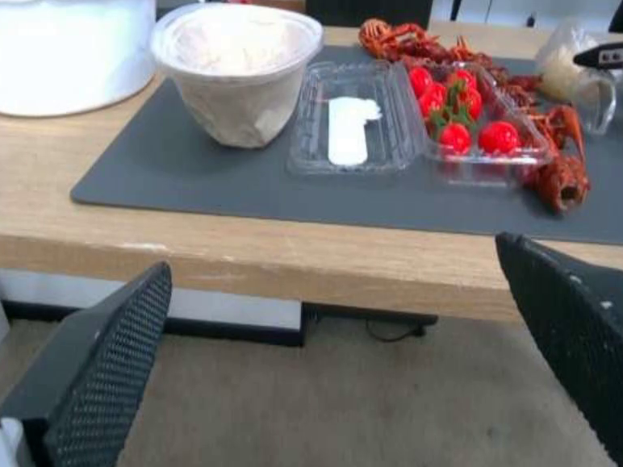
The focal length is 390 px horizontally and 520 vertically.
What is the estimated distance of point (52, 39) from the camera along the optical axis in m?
0.348

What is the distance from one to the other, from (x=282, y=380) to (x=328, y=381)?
5.55 inches

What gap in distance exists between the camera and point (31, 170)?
1.091 feet

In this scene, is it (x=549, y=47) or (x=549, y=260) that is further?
(x=549, y=47)

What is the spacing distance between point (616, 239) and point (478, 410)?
3.213ft

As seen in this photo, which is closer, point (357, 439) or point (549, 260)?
point (549, 260)

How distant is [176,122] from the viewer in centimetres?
39.4

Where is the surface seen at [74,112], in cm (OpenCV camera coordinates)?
(-24.4, -9.4, 39.4)

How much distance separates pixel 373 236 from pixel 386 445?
899 mm

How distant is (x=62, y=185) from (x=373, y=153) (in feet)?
0.885

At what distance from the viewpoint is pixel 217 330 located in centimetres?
126.4

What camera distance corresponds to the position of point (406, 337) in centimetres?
133.0

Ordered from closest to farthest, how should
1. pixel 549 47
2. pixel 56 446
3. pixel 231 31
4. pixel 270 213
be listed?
pixel 56 446, pixel 270 213, pixel 231 31, pixel 549 47

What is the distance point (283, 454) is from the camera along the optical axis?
1.037 meters

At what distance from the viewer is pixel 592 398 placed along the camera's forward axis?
8.5 cm

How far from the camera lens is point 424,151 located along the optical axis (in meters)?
0.318

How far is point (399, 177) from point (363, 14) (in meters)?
0.445

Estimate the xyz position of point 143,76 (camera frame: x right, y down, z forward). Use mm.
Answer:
(-184, -129, 420)

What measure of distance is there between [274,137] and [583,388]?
32.3 centimetres

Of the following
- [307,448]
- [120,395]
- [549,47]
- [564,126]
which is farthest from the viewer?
[307,448]

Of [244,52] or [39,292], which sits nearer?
[244,52]

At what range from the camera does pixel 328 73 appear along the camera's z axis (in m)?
0.483

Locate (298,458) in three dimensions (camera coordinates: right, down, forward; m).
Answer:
(-0.036, 0.440, 1.029)
